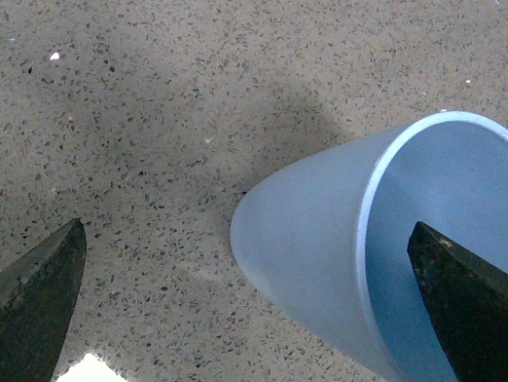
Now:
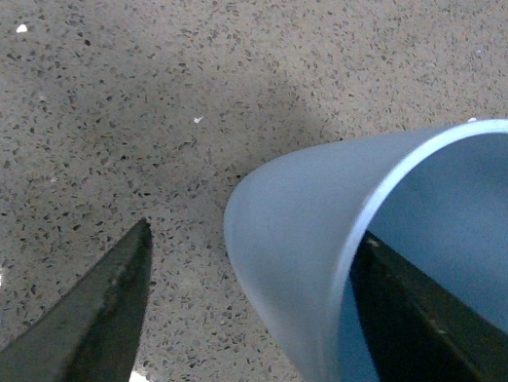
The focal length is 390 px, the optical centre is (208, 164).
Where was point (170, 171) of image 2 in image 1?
[183, 186]
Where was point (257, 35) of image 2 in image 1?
[264, 64]
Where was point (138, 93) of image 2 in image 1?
[156, 115]
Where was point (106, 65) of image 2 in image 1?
[128, 90]
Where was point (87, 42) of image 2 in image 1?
[111, 68]
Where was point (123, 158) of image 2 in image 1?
[140, 173]
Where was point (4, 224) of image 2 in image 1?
[34, 231]
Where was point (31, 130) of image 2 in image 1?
[60, 146]
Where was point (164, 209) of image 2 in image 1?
[177, 220]
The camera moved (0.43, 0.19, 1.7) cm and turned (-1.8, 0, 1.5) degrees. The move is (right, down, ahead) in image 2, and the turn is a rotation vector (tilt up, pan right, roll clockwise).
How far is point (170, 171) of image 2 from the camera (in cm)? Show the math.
Match in image 1: (183, 186)
Lens distortion: small
Without the rotation = (183, 186) rotated by (1.8, 0, -1.5) degrees = (183, 174)
Shift in x = 183 - 170 = 13 px
Pixels from centre = 183 - 208 = -25 px
Depth = (focal length * move right - pixels from centre * move ahead) / shift = (390 * 0.43 - (-25) * 1.7) / 13 = (167.7 - (-42.5)) / 13 = 210.2 / 13 = 16.2 cm
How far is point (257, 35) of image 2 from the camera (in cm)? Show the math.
Match in image 1: (264, 64)
Lens distortion: small
Without the rotation = (264, 64) rotated by (1.8, 0, -1.5) degrees = (262, 49)
Shift in y = 49 - 35 = 14 px
Pixels from centre = 49 - 164 = -115 px
Depth = (focal length * move down - pixels from centre * move ahead) / shift = (390 * 0.19 - (-115) * 1.7) / 14 = (74.1 - (-195.5)) / 14 = 269.6 / 14 = 19.3 cm
